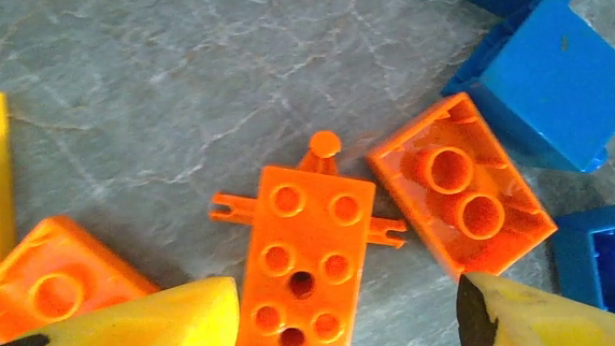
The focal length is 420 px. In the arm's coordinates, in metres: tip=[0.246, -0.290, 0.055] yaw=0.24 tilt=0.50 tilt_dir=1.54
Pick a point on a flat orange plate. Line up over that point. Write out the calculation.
Flat orange plate: pixel (301, 277)
Where the gripper would land: (334, 271)
Error right in the image ≈ -0.008 m
Error up in the image ≈ -0.005 m
Image right, in the arm's axes = (cos(yaw), sin(yaw)) = (cos(0.24), sin(0.24)) = (0.971, 0.238)
Image up, in the arm's axes = (-sin(yaw), cos(yaw)) = (-0.238, 0.971)
Move = error right · image right + error up · image up = -0.008 · (0.971, 0.238) + (-0.005) · (-0.238, 0.971) = (-0.007, -0.007) m
Goal = tip + move = (0.246, -0.290) + (-0.007, -0.007) = (0.239, -0.297) m
Length of the move = √((-0.007)² + (-0.007)²) = 0.010 m
Lined up before moving (within 0.02 m)? 0.010 < 0.02, so yes
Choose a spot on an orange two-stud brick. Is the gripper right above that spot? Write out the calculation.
Orange two-stud brick: pixel (462, 198)
Where the gripper would land: (334, 271)
Error right in the image ≈ 0.037 m
Error up in the image ≈ 0.018 m
Image right, in the arm's axes = (cos(yaw), sin(yaw)) = (cos(0.24), sin(0.24)) = (0.971, 0.238)
Image up, in the arm's axes = (-sin(yaw), cos(yaw)) = (-0.238, 0.971)
Move = error right · image right + error up · image up = 0.037 · (0.971, 0.238) + 0.018 · (-0.238, 0.971) = (0.032, 0.026) m
Goal = tip + move = (0.246, -0.290) + (0.032, 0.026) = (0.278, -0.264) m
Length of the move = √(0.032² + 0.026²) = 0.041 m
Lined up (within 0.02 m)? 0.041 ≥ 0.02, so no
